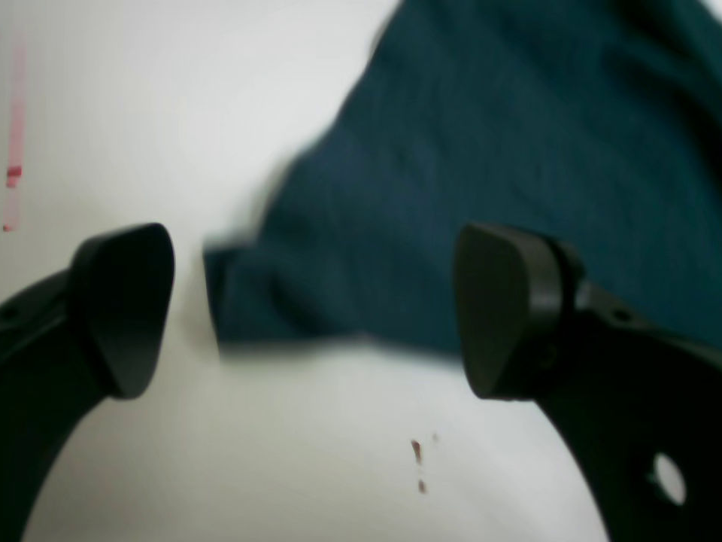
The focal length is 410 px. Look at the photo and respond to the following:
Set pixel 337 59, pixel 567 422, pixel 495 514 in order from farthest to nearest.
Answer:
pixel 337 59 → pixel 495 514 → pixel 567 422

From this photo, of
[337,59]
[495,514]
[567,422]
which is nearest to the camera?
[567,422]

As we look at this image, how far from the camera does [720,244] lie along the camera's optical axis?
228mm

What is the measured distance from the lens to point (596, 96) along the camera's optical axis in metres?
0.25

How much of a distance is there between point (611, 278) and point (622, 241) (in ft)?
0.07

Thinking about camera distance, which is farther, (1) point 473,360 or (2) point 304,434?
(2) point 304,434

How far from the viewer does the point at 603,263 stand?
22.8 centimetres

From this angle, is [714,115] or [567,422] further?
[714,115]

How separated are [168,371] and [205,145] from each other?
0.14m

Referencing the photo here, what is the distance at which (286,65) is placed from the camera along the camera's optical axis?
26.5 centimetres

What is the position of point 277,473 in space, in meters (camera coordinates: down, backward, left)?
(0.101, -0.200, 0.042)

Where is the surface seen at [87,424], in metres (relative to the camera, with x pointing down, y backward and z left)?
(0.083, -0.206, 0.148)

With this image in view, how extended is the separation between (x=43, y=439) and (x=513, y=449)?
0.20 m

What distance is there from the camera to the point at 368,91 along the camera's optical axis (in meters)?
0.26

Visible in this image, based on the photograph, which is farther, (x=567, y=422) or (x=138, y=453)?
(x=138, y=453)

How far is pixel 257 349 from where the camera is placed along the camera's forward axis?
21.7cm

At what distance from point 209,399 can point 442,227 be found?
0.16 meters

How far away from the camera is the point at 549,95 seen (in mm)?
256

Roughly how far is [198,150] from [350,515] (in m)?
0.22

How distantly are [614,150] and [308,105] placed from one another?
0.592 ft

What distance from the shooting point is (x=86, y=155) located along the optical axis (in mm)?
252

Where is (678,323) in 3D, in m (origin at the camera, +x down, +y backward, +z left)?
(0.026, -0.218, -0.158)

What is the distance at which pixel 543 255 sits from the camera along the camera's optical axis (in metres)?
0.08
